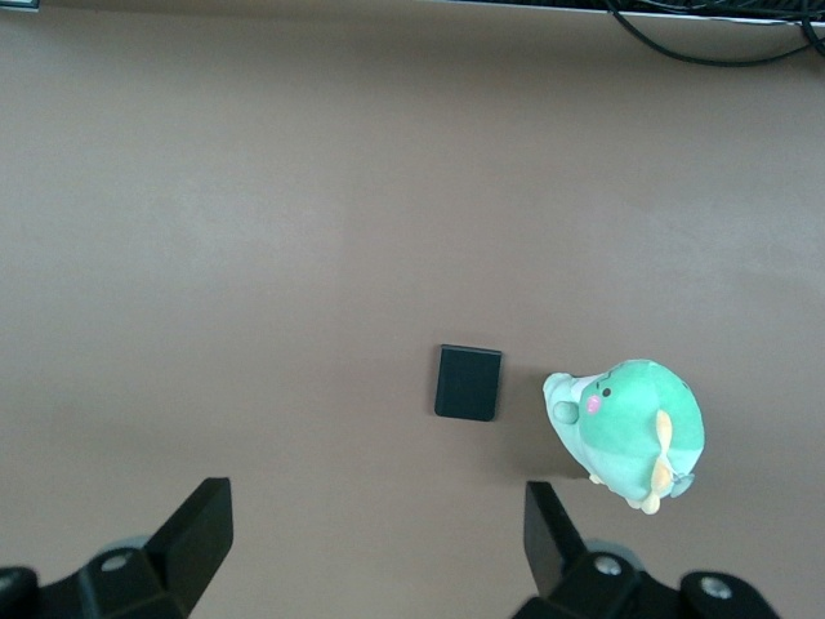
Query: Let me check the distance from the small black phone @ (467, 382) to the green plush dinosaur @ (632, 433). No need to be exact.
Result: That's roughly 0.22 m.
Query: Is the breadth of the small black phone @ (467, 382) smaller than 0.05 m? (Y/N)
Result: N
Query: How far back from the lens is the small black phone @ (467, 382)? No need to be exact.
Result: It's about 0.60 m away.
